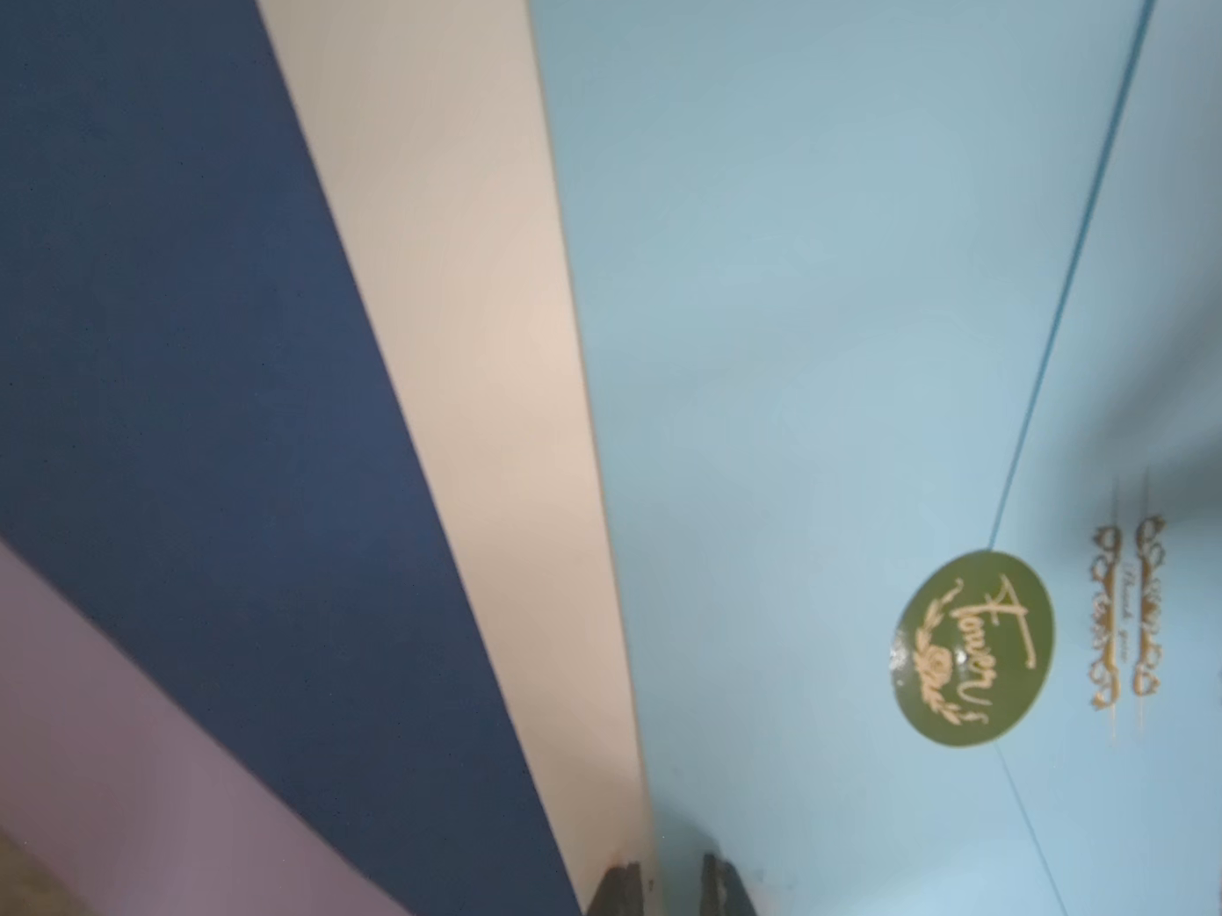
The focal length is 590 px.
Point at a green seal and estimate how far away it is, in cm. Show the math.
Location: (975, 630)
Opposite edges: (938, 742), (1006, 555)
Size in pixels = √((1006 − 938)² + (742 − 555)²) = 199 px
Physical size ≈ 3.3 cm
Distance from the camera = focal length × physical size ÷ size in pixels = 590 × 3.3 ÷ 199 = 9.8 cm
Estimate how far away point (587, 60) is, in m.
0.074
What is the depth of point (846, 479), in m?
0.091
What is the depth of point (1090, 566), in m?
0.104
